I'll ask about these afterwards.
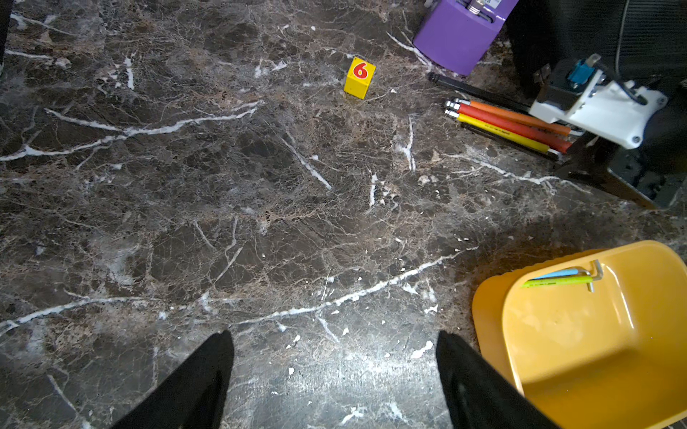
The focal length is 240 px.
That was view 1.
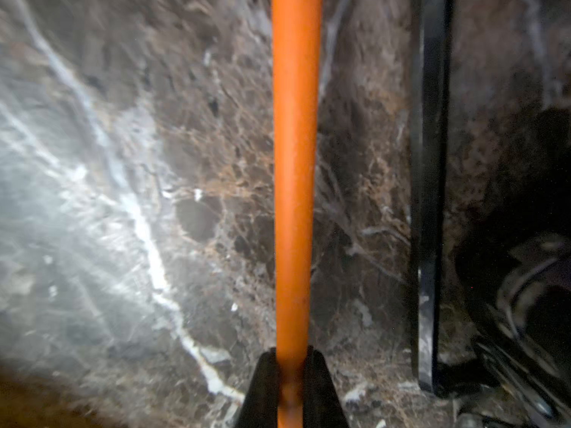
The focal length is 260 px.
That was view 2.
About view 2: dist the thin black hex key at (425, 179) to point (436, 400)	12 cm
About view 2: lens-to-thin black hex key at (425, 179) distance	9 cm
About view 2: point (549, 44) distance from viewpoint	9 cm
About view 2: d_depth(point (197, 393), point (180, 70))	4 cm
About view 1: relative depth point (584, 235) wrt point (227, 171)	5 cm
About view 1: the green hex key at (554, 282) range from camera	30 cm
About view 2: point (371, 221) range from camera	10 cm
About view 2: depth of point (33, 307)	10 cm
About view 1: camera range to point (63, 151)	26 cm
